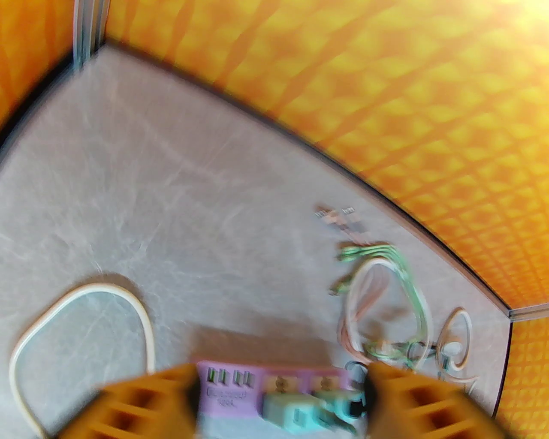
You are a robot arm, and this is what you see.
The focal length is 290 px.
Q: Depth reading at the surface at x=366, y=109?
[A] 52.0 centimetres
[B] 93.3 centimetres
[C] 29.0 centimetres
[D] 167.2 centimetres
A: C
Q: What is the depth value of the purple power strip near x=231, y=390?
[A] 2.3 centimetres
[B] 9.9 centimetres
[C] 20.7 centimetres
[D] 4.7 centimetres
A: C
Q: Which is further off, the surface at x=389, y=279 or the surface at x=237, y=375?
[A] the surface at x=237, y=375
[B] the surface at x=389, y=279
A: B
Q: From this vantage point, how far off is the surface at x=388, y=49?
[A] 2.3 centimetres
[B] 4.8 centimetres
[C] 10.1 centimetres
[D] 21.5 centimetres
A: D
